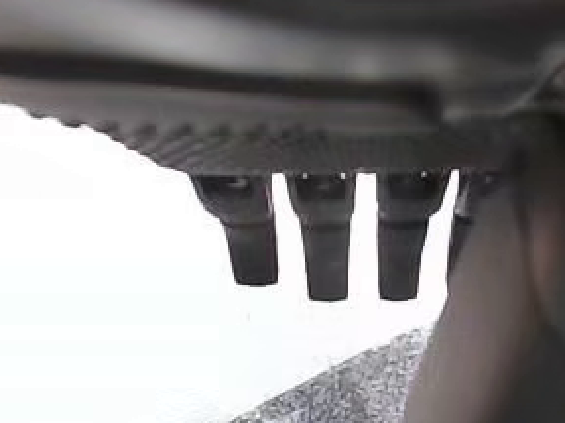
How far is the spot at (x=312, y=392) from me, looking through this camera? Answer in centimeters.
51.8 cm.
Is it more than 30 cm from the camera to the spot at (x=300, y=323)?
Yep.
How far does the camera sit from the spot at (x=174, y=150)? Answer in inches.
3.3 in.
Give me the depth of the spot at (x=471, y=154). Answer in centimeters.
6.8 cm.
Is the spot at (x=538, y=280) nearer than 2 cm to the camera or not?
Nope.
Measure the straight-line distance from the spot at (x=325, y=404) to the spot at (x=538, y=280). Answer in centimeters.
49.5 cm.
